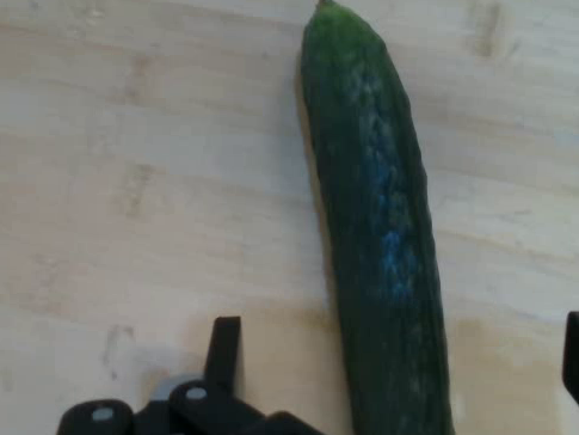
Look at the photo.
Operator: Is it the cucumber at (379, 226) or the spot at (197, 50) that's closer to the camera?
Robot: The cucumber at (379, 226)
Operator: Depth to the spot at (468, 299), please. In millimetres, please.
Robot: 291 millimetres
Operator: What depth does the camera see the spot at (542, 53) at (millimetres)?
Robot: 304 millimetres
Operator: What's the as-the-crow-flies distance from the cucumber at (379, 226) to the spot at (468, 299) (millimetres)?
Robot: 60 millimetres
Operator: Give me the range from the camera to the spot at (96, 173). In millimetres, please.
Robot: 318 millimetres
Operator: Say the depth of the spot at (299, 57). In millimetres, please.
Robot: 316 millimetres
